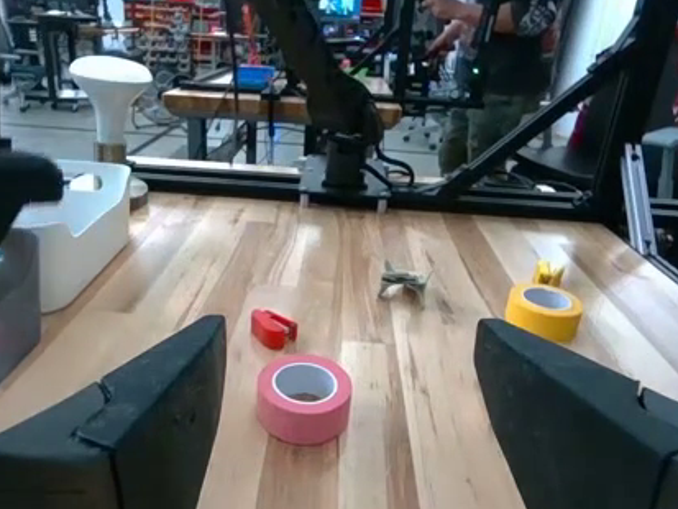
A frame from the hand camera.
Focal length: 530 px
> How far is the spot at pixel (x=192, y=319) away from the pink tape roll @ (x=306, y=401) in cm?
My estimate is 16.3 cm.
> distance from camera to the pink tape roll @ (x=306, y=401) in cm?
Estimated at 32.2 cm.
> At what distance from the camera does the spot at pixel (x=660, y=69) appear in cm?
Roughly 68.1 cm.
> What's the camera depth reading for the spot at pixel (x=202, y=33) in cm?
Somewhere near 433.9 cm.
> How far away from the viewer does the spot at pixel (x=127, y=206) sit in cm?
Depth: 54.6 cm.
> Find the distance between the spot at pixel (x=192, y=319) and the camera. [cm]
It's 44.3 cm away.
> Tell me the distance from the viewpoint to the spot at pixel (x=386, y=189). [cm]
That's 75.9 cm.
